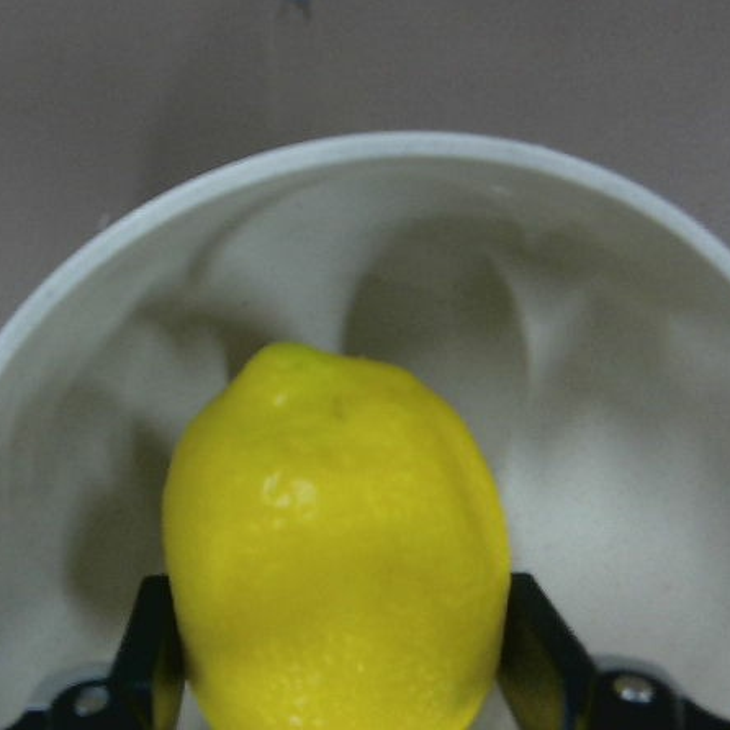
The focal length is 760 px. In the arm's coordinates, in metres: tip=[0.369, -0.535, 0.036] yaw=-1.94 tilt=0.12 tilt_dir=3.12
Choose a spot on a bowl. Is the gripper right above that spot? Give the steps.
Bowl: at (616, 362)
Going straight down, the gripper lands at: (318, 522)
Offset right in the image ≈ 0.060 m
Offset up in the image ≈ 0.050 m
Image right, in the arm's axes = (cos(yaw), sin(yaw)) = (cos(-1.94), sin(-1.94)) = (-0.361, -0.933)
Image up, in the arm's axes = (-sin(yaw), cos(yaw)) = (0.933, -0.361)
Move = offset right · image right + offset up · image up = 0.060 · (-0.361, -0.933) + 0.050 · (0.933, -0.361) = (0.025, -0.074) m
New position = tip + move = (0.369, -0.535) + (0.025, -0.074) = (0.394, -0.609) m
Length of the move = √(0.025² + (-0.074)²) = 0.078 m
Lined up (within 0.02 m)? 0.078 ≥ 0.02, so no
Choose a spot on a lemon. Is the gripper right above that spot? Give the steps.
Lemon: at (336, 540)
Going straight down, the gripper lands at: (318, 522)
Offset right in the image ≈ -0.003 m
Offset up in the image ≈ 0.033 m (as if seen from straight overhead; perspective puts the point's pixel below the landing spot)
Image right, in the arm's axes = (cos(yaw), sin(yaw)) = (cos(-1.94), sin(-1.94)) = (-0.361, -0.933)
Image up, in the arm's axes = (-sin(yaw), cos(yaw)) = (0.933, -0.361)
Move = offset right · image right + offset up · image up = -0.003 · (-0.361, -0.933) + 0.033 · (0.933, -0.361) = (0.032, -0.009) m
New position = tip + move = (0.369, -0.535) + (0.032, -0.009) = (0.401, -0.544) m
Length of the move = √(0.032² + (-0.009)²) = 0.033 m
Lined up (within 0.02 m)? 0.033 ≥ 0.02, so no
